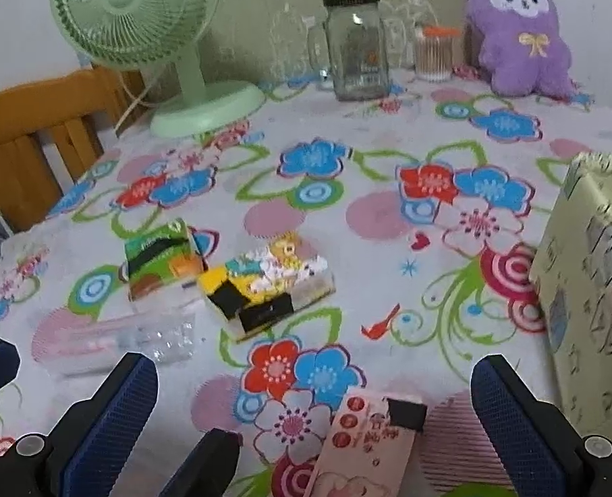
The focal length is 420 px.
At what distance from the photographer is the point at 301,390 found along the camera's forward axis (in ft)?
0.692

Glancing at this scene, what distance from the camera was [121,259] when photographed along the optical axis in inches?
13.01

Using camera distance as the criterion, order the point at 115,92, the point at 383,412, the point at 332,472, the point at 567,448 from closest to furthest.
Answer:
the point at 567,448
the point at 332,472
the point at 383,412
the point at 115,92

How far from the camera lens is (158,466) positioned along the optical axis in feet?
0.607

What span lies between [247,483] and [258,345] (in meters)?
0.085

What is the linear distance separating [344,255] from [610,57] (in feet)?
2.104

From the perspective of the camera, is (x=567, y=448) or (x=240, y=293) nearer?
(x=567, y=448)

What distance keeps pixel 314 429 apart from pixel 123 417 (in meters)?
0.123

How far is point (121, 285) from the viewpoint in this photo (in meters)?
0.303

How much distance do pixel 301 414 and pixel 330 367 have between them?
31 millimetres

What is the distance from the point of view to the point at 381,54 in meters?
0.468

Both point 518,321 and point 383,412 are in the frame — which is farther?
point 518,321

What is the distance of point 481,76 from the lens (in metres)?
0.530

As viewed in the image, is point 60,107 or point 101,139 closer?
point 60,107

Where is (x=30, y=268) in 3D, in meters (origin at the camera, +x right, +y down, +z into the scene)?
(-0.272, 0.020, 0.344)

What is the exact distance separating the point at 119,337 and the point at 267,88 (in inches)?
19.41

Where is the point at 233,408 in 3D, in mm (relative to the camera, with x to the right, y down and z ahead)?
(-39, 86, 209)

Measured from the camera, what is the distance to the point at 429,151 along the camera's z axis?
38.1 centimetres

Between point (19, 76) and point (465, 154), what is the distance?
820 millimetres

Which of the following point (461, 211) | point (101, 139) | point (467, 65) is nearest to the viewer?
point (461, 211)

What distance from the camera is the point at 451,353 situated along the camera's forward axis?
21.2cm

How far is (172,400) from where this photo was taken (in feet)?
0.711

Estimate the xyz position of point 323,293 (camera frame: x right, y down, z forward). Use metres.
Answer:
(0.011, 0.027, 0.256)
